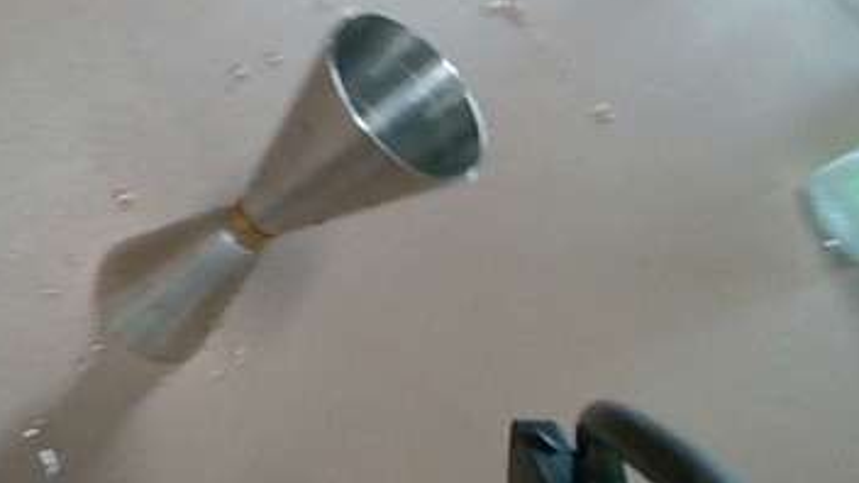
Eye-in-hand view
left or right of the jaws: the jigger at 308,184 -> right
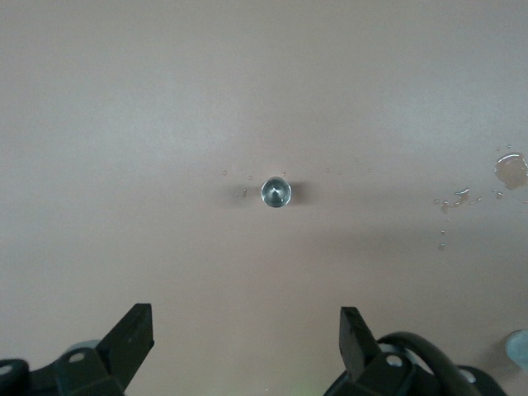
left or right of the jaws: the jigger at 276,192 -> right
